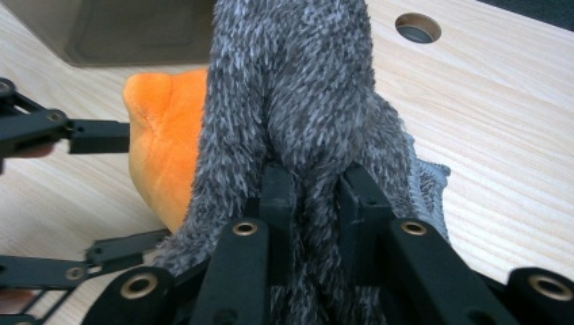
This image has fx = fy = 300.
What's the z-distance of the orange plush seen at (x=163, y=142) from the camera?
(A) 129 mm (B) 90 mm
(A) 129 mm
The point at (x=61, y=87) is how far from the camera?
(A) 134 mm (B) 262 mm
(B) 262 mm
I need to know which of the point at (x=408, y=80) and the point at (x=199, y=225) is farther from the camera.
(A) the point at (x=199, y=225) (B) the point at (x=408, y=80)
(B) the point at (x=408, y=80)
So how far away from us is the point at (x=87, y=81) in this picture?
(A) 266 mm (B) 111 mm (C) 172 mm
(A) 266 mm
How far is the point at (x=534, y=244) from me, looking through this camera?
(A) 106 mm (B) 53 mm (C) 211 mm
(C) 211 mm
